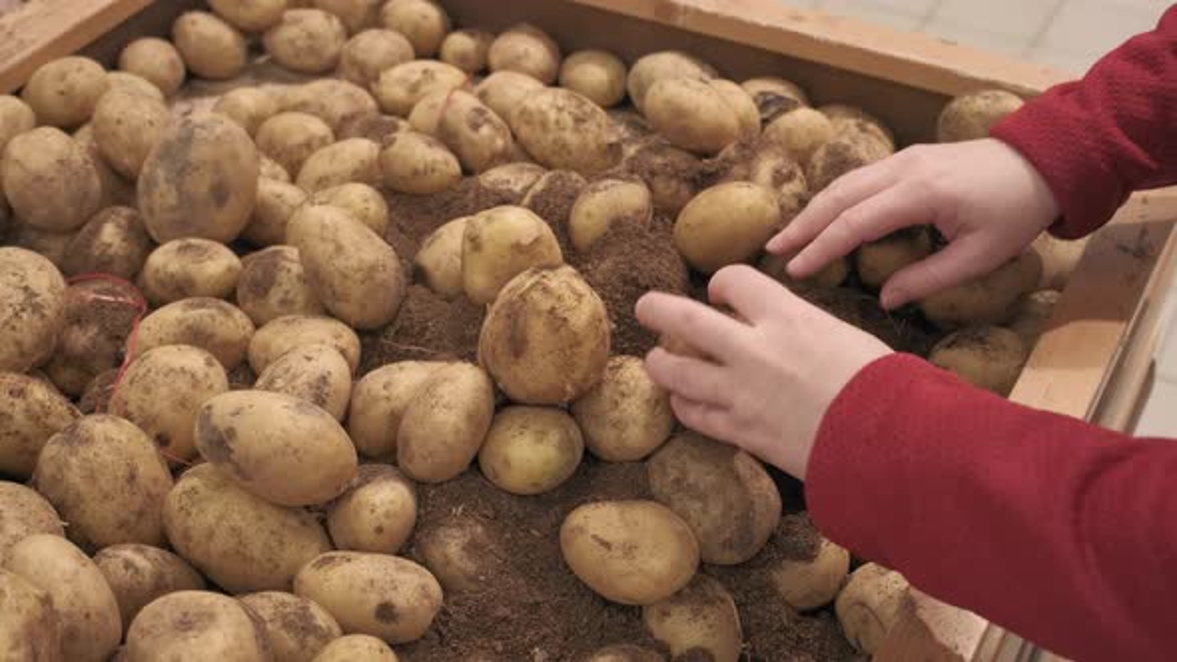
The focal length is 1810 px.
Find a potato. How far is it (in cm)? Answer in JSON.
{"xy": [238, 533], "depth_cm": 98.5}
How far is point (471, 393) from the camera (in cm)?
101.5
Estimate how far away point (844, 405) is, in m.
0.873
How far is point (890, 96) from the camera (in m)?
1.311
